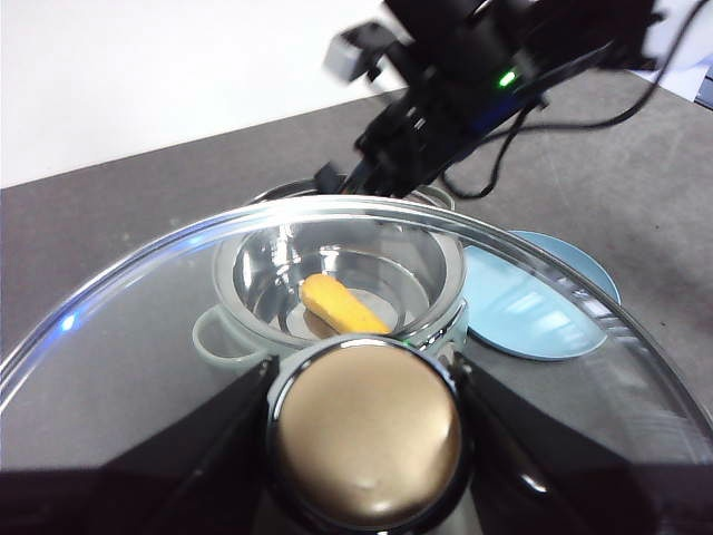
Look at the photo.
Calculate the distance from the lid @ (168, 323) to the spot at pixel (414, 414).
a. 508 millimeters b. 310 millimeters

a.

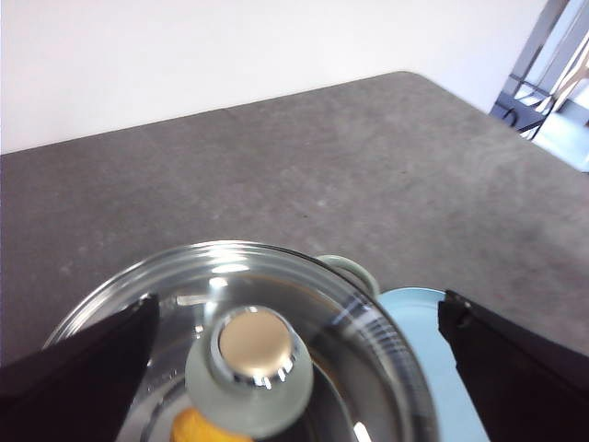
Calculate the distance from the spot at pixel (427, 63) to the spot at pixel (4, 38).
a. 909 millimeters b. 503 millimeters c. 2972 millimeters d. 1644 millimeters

a.

